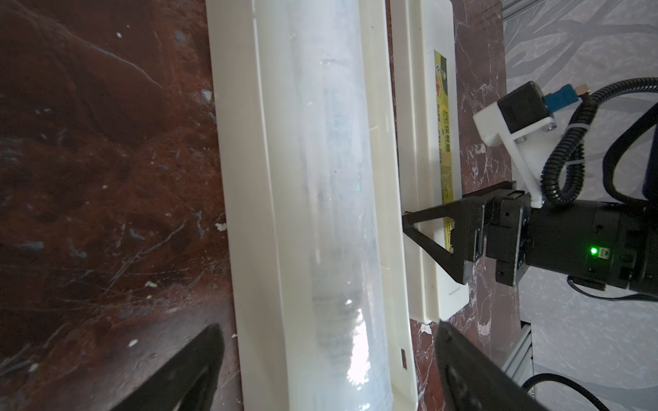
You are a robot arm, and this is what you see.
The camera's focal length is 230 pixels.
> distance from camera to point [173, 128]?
Roughly 0.125 m
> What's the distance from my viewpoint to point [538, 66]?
Roughly 0.545 m
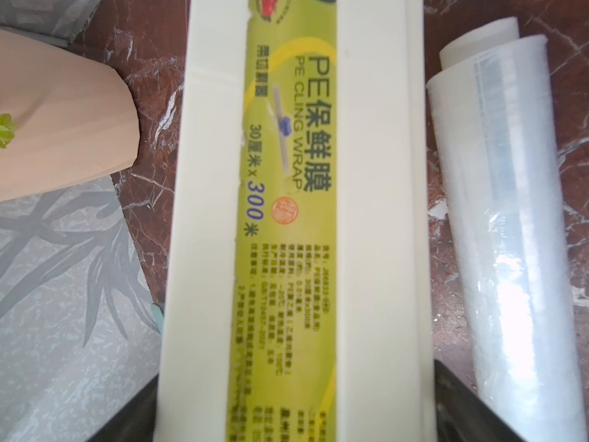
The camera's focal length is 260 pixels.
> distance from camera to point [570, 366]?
Roughly 0.163 m
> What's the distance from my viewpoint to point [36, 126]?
Roughly 0.305 m
